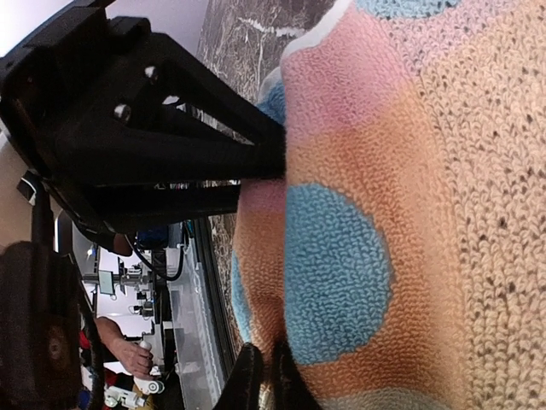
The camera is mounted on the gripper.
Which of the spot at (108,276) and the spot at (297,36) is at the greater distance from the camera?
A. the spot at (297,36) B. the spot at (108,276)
B
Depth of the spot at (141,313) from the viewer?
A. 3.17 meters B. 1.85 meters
A
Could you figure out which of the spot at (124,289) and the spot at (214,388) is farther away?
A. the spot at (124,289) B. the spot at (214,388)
A
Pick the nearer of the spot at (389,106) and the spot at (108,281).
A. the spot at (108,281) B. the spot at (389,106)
B
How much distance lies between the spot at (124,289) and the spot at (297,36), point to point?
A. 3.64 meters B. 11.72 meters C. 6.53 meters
A
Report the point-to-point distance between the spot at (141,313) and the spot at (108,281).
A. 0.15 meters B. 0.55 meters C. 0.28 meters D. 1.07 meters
B
